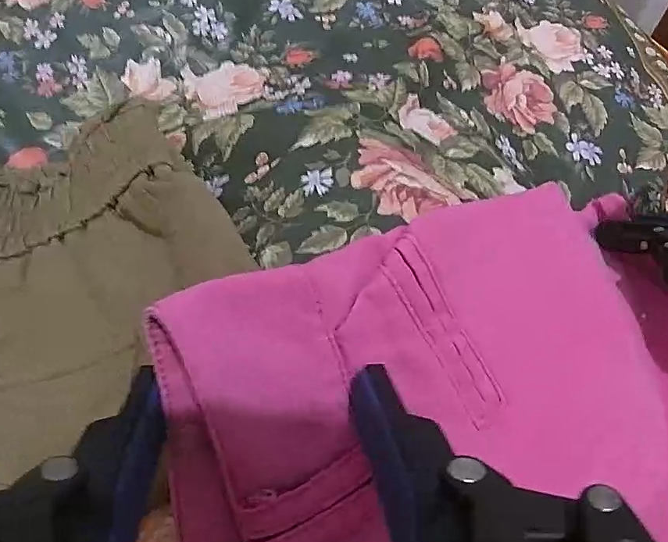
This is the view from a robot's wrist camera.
### Which is the more faraway one, the spot at pixel column 137, row 18 or the spot at pixel column 389, row 408?
The spot at pixel column 137, row 18.

### Find out if the spot at pixel column 123, row 25 is farther than 0.6 meters from the camera
Write 1 for yes and 0 for no.
0

### what is distance of the spot at pixel column 212, row 126 to the camera
0.251 meters.

### Which lies at a shorter distance from the camera: the spot at pixel column 164, row 19 or the spot at pixel column 211, row 264?
The spot at pixel column 211, row 264.

### For this image, determine the depth of the spot at pixel column 592, row 195.
0.270 meters.

### Estimate the real-world distance between the spot at pixel column 389, row 408 and the spot at pixel column 211, row 264.
0.079 meters.

### If you measured straight from the spot at pixel column 137, row 18 to the spot at pixel column 164, row 19 with a ruler, what would you get?
0.020 meters.

